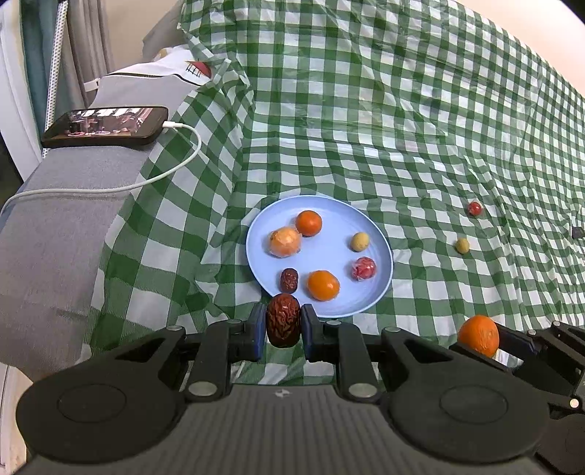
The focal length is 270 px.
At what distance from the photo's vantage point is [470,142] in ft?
1.976

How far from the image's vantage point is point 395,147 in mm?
589

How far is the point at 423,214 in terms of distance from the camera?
0.461 meters

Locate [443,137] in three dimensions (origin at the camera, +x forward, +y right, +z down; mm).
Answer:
(586, 418, -278)

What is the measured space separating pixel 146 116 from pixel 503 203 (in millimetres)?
761

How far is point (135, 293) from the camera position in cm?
18.6

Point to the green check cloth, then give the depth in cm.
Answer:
(366, 110), 57.7 cm

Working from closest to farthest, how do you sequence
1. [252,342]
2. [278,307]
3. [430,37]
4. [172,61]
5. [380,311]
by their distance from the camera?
[252,342], [278,307], [380,311], [172,61], [430,37]

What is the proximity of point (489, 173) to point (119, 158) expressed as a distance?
804 mm

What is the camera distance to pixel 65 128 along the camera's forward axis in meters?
0.228

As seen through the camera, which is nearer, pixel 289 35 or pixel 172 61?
pixel 172 61

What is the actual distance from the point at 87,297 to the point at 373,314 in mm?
315

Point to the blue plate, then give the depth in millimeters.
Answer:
[380,234], 385 millimeters

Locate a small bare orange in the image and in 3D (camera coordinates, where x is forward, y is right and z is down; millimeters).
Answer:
(309, 223), at (379, 35, -29)

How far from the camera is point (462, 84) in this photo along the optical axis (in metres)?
0.530

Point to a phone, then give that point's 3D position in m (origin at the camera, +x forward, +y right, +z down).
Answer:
(106, 126), at (0.242, -0.203, -0.134)

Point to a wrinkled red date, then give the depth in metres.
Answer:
(283, 324), 0.130 metres

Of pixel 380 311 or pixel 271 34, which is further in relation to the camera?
pixel 271 34

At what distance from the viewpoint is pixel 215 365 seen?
0.226 ft

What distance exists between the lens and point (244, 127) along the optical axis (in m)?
0.538

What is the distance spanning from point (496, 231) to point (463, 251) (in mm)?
150

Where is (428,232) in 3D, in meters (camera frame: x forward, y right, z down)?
(0.430, 0.254, -0.019)
